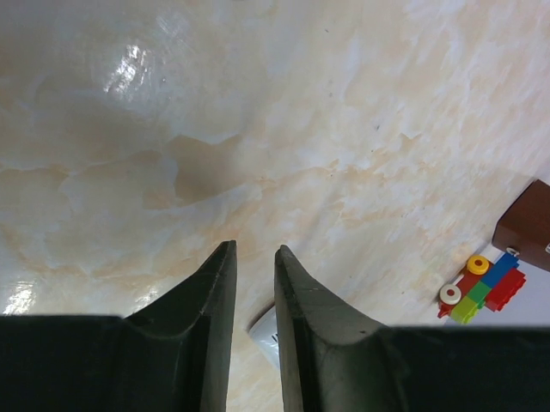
<question>Work out which of pixel <56, 279> and the multicoloured toy block train at <481, 284> is closer to the camera. Tell me briefly.</question>
<answer>pixel <56, 279></answer>
<question>How much distance separates the camera from pixel <169, 199> in cm? Tell me briefly.</question>
<answer>13.7 centimeters.</answer>
<question>Tell me if pixel <209, 247> is beyond 20 centimeters from the camera. (Y/N)</question>
<answer>N</answer>
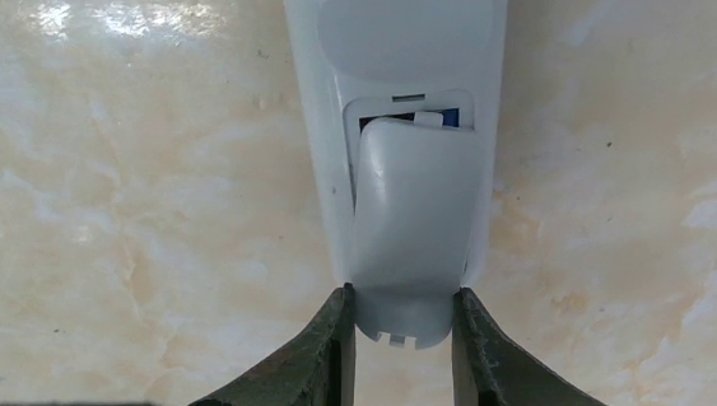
<question>Work out which of the white cover at <414, 214> and the remote control at <403, 29> is closer to the camera. Tell me briefly.</question>
<answer>the remote control</answer>
<question>How much distance separates the camera from the blue battery at <441, 117> in cm? Tell me briefly.</question>
<answer>11.6 centimeters.</answer>
<question>Tell me if pixel <140, 102> is beyond 30 centimeters from the camera. (Y/N)</question>
<answer>N</answer>
